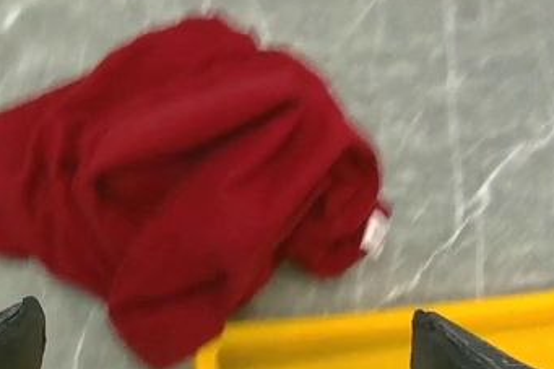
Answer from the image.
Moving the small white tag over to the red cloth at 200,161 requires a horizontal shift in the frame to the left.
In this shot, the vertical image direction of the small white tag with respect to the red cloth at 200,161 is down.
